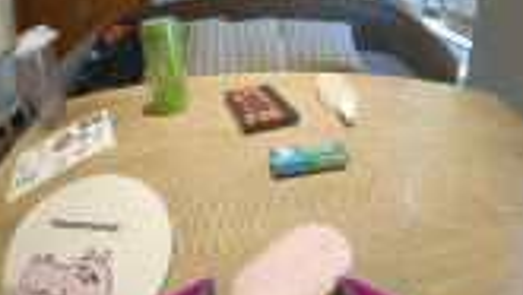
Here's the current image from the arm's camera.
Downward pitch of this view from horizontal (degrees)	35
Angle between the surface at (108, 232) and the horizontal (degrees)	0
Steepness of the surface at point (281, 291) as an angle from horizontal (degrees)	6
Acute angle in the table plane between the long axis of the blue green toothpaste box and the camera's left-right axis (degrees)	9
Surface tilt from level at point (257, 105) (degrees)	1
